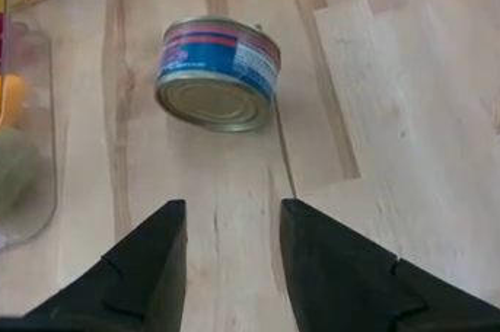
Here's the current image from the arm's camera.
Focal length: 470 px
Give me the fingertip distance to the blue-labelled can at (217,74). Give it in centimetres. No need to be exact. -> 19 centimetres.
